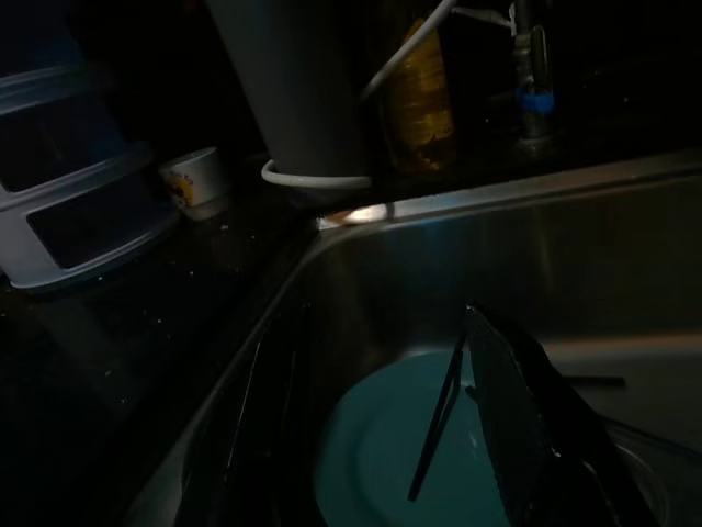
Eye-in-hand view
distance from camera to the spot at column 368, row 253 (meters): 0.466
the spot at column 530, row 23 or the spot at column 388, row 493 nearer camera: spot at column 388, row 493
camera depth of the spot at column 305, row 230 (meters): 0.489
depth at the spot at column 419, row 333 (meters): 0.491
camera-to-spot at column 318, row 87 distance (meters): 0.439
